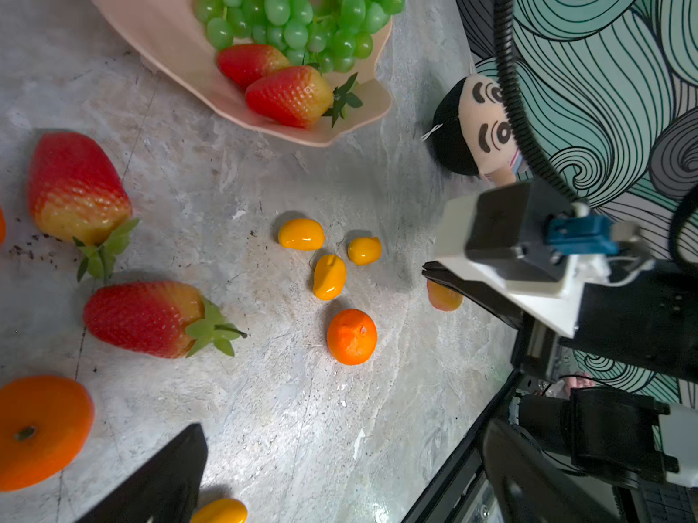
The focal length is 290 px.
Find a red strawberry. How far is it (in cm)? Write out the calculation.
Location: (246, 62)
Opposite edges: (224, 74), (275, 47)
Span in pixels = √((275 − 224)² + (74 − 47)²) = 58 px
Physical span ≈ 4.2 cm
Depth = focal length × physical span / span in pixels = 290 × 4.2 / 58 = 21.0 cm
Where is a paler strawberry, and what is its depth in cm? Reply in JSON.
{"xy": [78, 200], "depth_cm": 14.2}
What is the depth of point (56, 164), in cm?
14.3
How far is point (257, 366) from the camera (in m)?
0.210
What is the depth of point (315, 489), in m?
0.221
